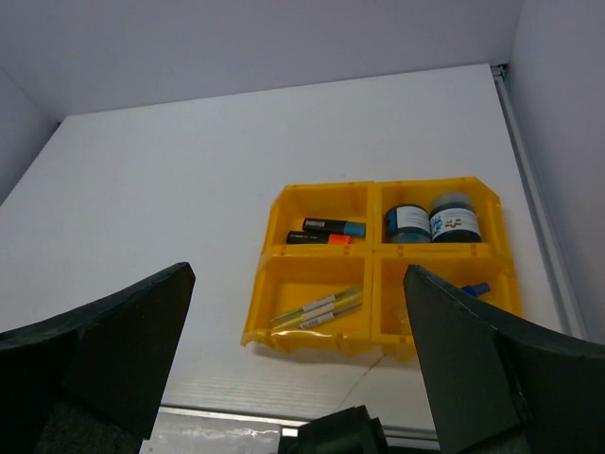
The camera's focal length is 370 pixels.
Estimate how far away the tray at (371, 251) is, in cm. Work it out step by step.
Real size: about 35.0 cm
Edge pixels: (255, 277), (514, 266)
Size in pixels = sqrt((514 - 255)^2 + (277 - 266)^2) = 259 px
Distance from the camera = focal length * real size / size in pixels = 370 * 35.0 / 259 = 50.0 cm
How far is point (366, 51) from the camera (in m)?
0.787
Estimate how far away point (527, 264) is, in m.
0.510
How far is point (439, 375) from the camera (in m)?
0.109
